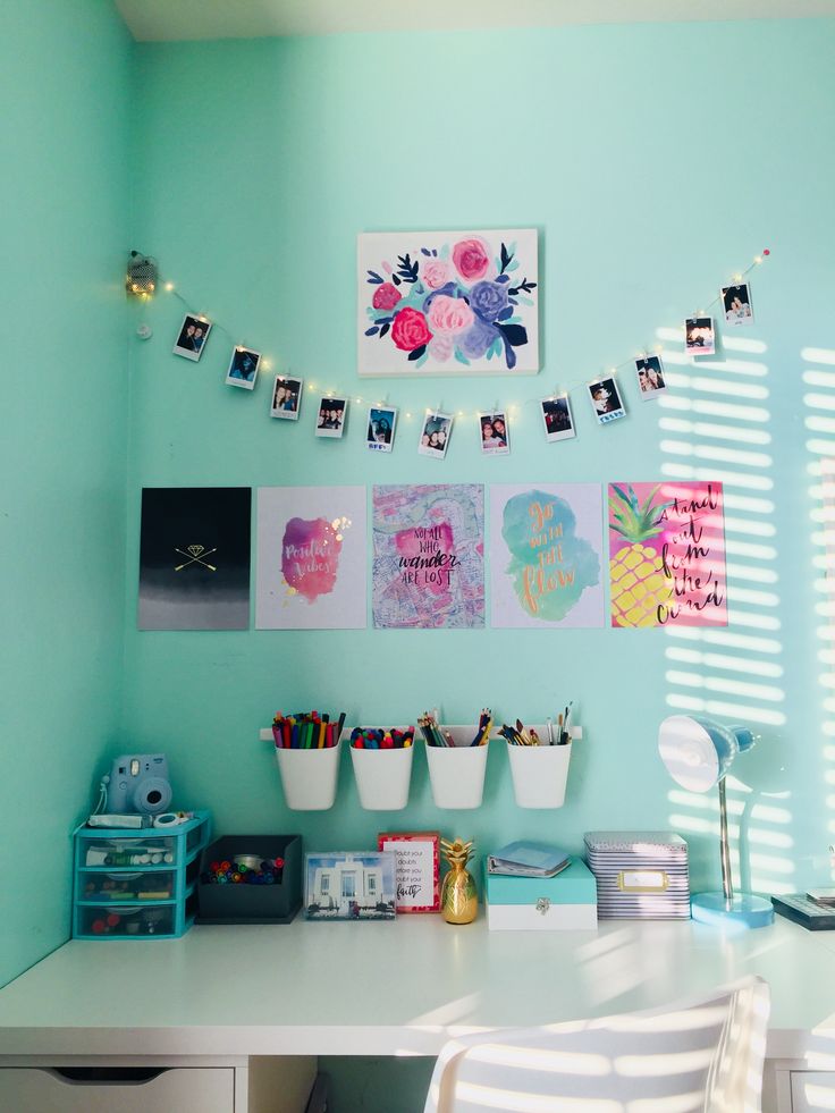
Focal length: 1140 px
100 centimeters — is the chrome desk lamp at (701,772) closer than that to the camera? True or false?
false
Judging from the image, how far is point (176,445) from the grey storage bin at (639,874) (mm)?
1193 millimeters
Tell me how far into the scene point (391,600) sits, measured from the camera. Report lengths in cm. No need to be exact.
221 centimeters
